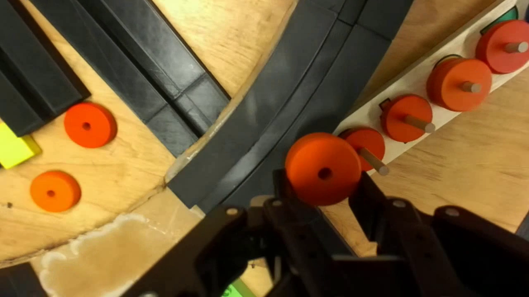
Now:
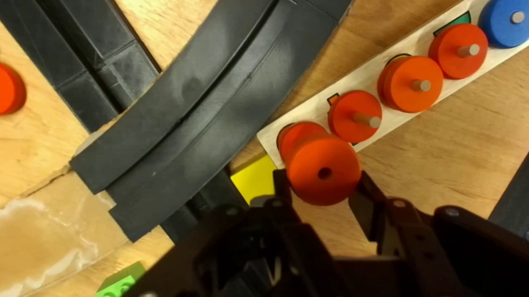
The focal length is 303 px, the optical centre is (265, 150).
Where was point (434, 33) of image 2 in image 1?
[480, 31]
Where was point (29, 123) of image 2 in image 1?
[122, 150]
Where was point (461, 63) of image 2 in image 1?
[509, 59]
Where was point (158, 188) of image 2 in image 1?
[240, 199]
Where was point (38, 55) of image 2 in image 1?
[127, 95]
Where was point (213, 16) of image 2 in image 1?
[278, 51]
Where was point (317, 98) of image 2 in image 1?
[369, 105]
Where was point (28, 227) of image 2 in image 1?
[134, 236]
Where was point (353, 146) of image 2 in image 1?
[404, 144]
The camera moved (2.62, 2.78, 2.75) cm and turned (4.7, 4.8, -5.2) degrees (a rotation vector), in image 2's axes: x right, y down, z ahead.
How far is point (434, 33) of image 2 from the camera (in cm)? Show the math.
Same point in image 1: (480, 31)
Lens distortion: small
Without the rotation = (480, 31) rotated by (-4.7, -4.8, 5.2) degrees = (447, 81)
Disparity in y = 81 - 33 = 48 px
Pixels from centre = 81 - 150 = -69 px
Depth = (focal length * move down - pixels from centre * move ahead) / disparity = (303 * 2.78 - (-69) * 2.75) / 48 = (842.34 - (-189.75)) / 48 = 1032.09 / 48 = 21.5 cm
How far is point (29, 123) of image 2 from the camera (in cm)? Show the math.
Same point in image 1: (122, 150)
Lens distortion: small
Without the rotation = (122, 150) rotated by (-4.7, -4.8, 5.2) degrees = (89, 161)
Disparity in x = 89 - 29 = 60 px
Pixels from centre = 89 - 265 = -176 px
Depth = (focal length * move right - pixels from centre * move ahead) / disparity = (303 * 2.62 - (-176) * 2.75) / 60 = (793.86 - (-484)) / 60 = 1277.86 / 60 = 21.3 cm
